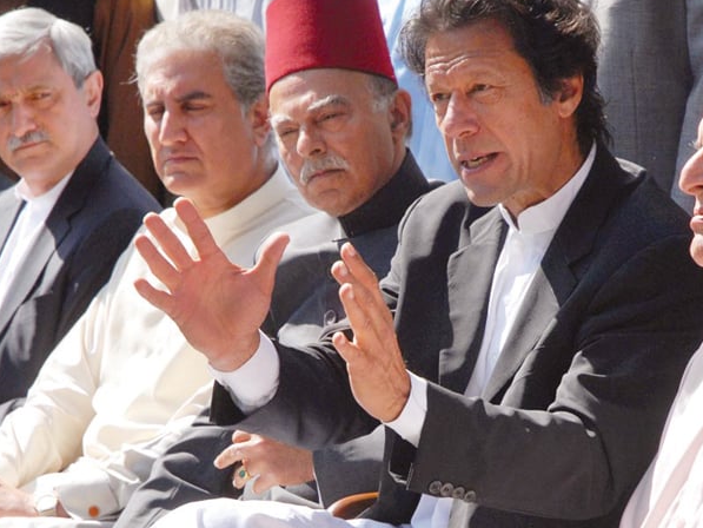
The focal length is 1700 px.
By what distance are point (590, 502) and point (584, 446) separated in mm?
119

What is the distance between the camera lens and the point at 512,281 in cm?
381

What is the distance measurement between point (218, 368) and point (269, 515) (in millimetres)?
321

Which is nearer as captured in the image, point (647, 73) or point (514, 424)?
point (514, 424)

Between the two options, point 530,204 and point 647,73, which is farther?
point 647,73

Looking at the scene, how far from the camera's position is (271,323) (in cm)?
466

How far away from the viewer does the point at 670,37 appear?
472 centimetres

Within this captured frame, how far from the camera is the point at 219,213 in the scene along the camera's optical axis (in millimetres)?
5141

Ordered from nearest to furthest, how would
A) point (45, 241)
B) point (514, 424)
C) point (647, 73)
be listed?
1. point (514, 424)
2. point (647, 73)
3. point (45, 241)

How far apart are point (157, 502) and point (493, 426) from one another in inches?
53.1

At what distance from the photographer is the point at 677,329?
353 centimetres

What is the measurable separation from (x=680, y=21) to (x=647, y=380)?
1611 millimetres

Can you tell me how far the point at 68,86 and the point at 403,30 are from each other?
2.23 metres

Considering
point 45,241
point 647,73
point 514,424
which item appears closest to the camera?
point 514,424

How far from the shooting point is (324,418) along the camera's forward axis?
3.68 meters

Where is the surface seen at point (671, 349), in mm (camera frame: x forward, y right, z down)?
(3494, 657, 175)

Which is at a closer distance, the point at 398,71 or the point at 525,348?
the point at 525,348

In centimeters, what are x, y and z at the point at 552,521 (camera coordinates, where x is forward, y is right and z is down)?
(349, 41, 53)

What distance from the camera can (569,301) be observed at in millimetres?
3548

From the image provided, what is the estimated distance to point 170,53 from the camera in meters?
5.15

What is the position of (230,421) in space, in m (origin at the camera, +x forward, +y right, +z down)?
(3.58, -0.26, 0.33)

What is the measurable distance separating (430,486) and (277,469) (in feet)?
2.59

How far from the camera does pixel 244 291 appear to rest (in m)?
3.47
